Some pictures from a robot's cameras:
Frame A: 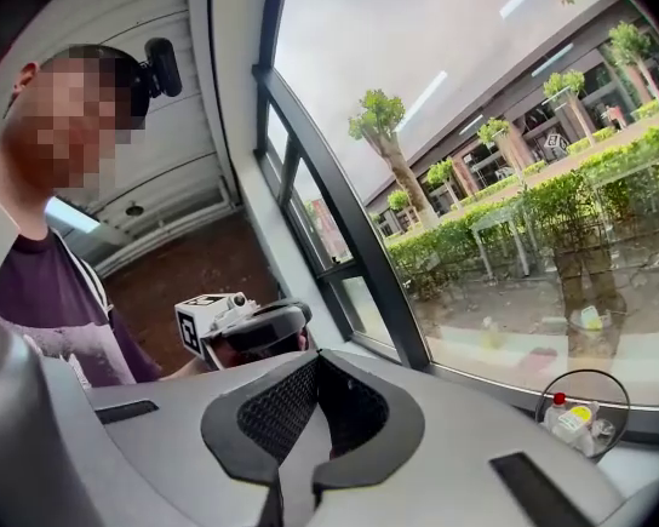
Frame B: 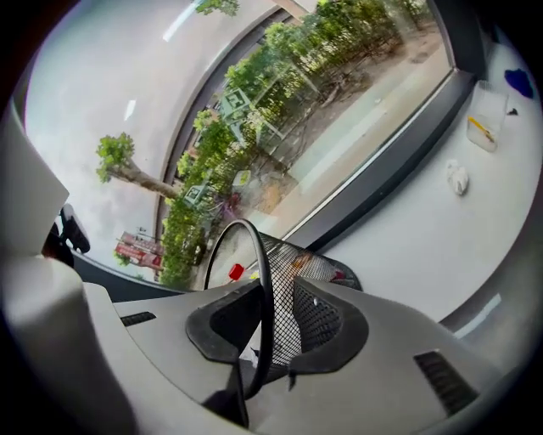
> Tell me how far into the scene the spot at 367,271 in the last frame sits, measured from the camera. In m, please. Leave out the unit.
0.24
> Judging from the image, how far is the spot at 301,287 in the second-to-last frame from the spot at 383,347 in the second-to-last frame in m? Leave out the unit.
0.79
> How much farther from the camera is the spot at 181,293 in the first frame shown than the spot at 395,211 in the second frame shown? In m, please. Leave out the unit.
1.67
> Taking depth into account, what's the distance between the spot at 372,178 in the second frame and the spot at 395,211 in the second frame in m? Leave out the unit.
0.09
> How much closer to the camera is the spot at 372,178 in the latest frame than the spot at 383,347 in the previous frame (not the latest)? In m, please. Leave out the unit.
0.91
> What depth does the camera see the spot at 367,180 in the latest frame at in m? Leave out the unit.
0.25
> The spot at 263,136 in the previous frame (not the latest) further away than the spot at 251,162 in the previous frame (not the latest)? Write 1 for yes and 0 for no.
0
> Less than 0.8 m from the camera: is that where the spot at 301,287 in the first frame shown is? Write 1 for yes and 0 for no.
0
